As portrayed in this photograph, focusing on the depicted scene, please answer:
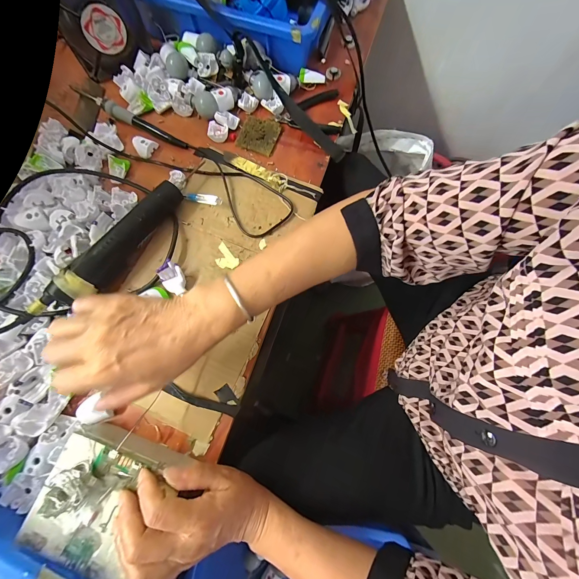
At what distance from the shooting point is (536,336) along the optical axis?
17.1 centimetres

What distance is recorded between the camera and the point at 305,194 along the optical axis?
15.43 inches

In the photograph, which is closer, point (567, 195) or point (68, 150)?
point (567, 195)

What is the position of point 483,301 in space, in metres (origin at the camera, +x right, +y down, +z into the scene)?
(0.251, 0.015, 0.343)

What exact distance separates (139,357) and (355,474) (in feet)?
1.026

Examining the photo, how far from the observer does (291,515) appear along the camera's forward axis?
0.279m

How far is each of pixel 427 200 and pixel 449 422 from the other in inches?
7.69

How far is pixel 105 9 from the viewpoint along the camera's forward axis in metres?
0.387

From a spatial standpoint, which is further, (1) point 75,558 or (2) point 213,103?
(2) point 213,103

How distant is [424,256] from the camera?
0.251m

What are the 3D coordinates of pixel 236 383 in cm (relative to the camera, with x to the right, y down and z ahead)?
(-6.5, 11.4, 32.0)

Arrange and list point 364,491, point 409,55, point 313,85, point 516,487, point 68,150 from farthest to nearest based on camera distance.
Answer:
point 409,55, point 313,85, point 68,150, point 364,491, point 516,487

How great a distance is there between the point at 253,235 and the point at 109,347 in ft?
0.746

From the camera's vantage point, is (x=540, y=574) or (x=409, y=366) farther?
(x=409, y=366)

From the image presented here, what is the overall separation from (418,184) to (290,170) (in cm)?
22.7

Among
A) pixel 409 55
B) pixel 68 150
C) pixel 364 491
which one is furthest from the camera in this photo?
pixel 409 55

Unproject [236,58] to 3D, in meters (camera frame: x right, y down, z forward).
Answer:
(-0.083, -0.358, 0.410)

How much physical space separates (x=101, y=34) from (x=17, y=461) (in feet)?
1.929

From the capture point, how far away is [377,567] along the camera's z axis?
256 mm

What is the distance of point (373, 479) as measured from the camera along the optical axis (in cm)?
34.4

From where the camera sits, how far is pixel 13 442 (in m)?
0.280

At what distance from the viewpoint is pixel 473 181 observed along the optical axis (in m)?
0.195
